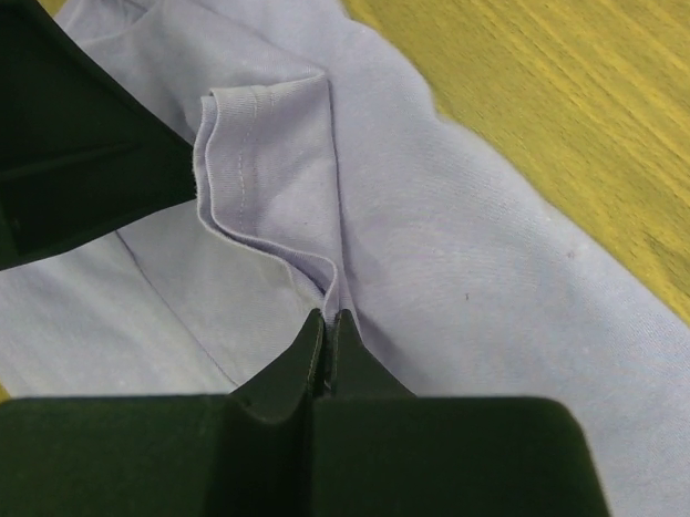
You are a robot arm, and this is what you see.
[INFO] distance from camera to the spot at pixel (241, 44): 17.5 cm.
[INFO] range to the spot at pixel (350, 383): 8.5 cm.
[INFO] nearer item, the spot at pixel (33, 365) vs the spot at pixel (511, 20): The spot at pixel (511, 20).
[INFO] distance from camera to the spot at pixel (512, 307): 15.2 cm.
